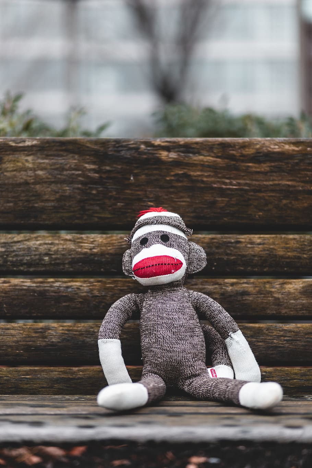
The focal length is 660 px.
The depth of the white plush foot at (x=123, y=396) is 36.5 in.
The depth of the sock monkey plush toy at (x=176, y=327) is 41.7 in.
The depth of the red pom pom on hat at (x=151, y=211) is 44.4 in.
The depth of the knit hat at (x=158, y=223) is 43.0 in.
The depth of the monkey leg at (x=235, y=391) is 38.2 in.
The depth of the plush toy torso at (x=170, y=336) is 41.5 in.
